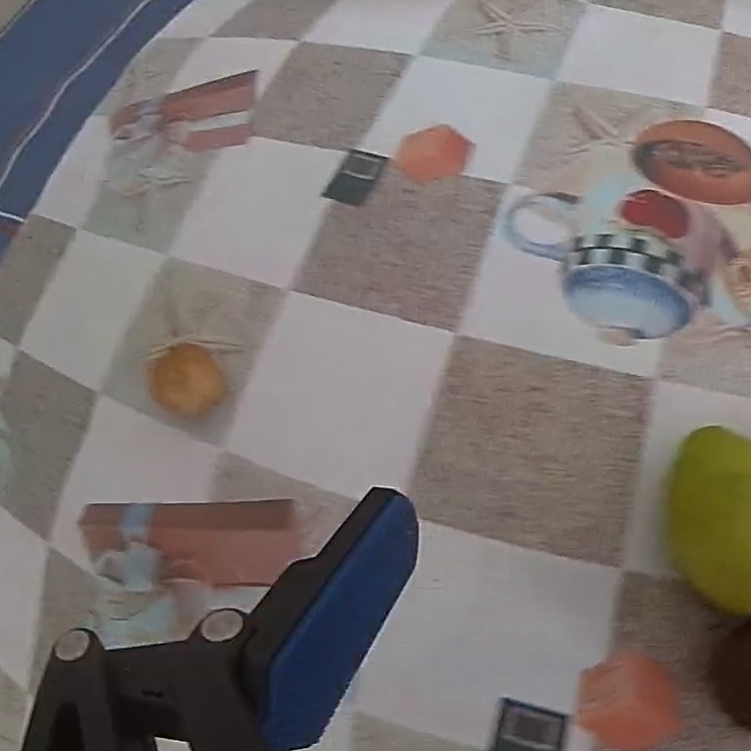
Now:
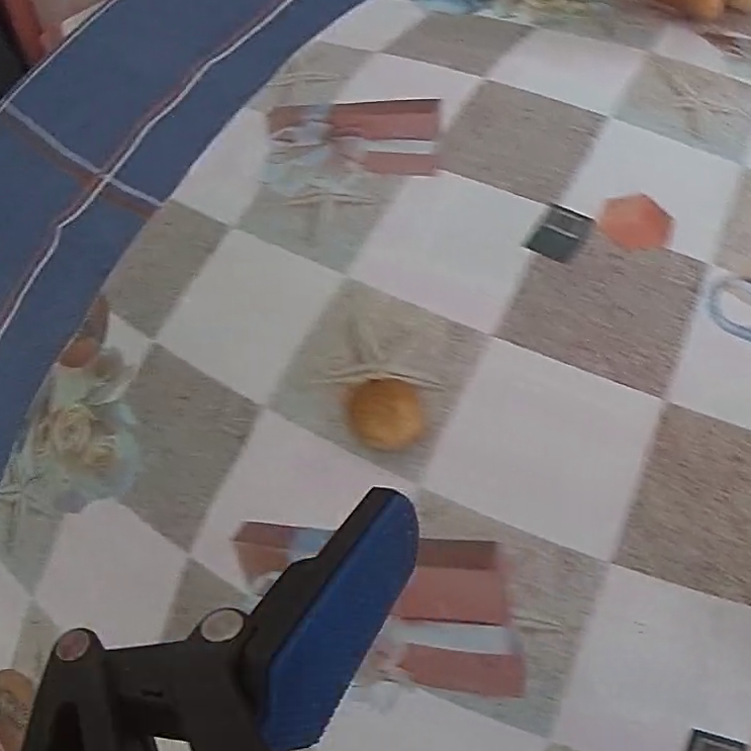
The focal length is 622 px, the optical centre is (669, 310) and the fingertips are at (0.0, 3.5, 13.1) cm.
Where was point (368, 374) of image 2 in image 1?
[175, 344]
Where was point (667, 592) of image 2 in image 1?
[463, 543]
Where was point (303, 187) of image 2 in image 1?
[135, 178]
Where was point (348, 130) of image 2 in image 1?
[175, 117]
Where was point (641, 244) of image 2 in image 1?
[436, 174]
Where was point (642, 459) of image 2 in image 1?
[432, 398]
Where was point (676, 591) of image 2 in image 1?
[472, 542]
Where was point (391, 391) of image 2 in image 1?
[184, 356]
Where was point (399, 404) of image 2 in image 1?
[191, 368]
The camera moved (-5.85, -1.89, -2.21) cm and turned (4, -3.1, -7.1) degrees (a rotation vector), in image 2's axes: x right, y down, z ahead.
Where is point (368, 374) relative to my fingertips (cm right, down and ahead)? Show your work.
Same point in image 1: (175, 344)
Lens distortion: too large to triangulate
Depth by eye ≈ 20.2 cm
Right of the camera ≈ -10.7 cm
Down from the camera ≈ 2.3 cm
From the fingertips = (right, down, depth) − fingertips = (-10.7, 2.3, 20.2) − (0.0, 3.5, 13.1) = (-10.7, -1.2, 7.1) cm
Between the fingers? no
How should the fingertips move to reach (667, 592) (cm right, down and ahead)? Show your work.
Same point in image 1: (463, 543)
Lens distortion: too large to triangulate
Depth by eye ≈ 18.4 cm
Right of the camera ≈ -0.1 cm
Down from the camera ≈ 9.0 cm
From the fingertips = (right, down, depth) − fingertips = (-0.1, 9.0, 18.4) − (0.0, 3.5, 13.1) = (-0.1, 5.5, 5.3) cm
Between the fingers? no
